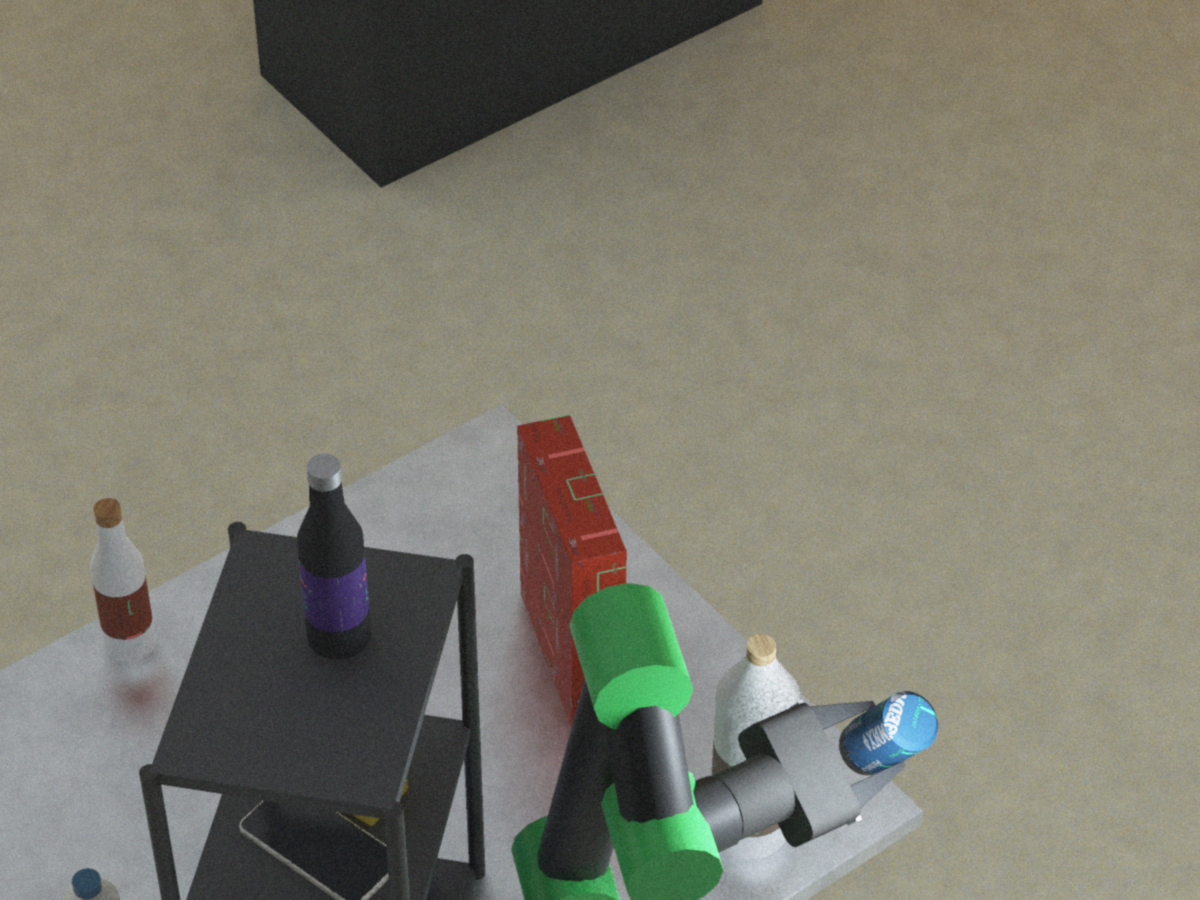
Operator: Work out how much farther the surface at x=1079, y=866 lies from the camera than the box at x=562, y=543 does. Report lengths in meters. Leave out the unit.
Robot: 0.9
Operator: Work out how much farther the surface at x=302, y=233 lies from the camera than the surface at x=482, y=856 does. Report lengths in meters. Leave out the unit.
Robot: 1.8
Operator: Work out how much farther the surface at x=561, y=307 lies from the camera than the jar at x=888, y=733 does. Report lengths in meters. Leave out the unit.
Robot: 1.9
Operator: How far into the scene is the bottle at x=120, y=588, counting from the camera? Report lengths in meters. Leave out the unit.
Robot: 3.3
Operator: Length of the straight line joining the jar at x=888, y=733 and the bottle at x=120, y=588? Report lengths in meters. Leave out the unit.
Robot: 0.9
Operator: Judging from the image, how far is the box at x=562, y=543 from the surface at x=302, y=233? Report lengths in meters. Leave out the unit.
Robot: 1.9
